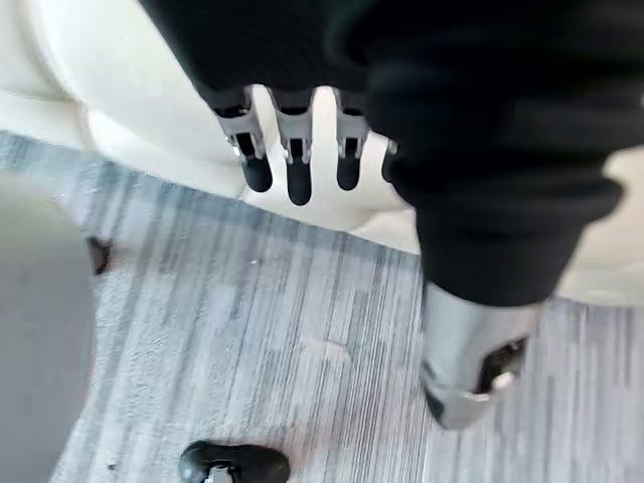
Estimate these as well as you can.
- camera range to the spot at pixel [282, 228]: 25 in
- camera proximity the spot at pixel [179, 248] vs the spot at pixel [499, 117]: The spot at pixel [499, 117]
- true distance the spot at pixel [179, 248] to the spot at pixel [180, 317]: 5 in
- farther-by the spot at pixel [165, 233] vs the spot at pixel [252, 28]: 19 in
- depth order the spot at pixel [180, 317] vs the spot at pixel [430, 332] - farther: The spot at pixel [180, 317]
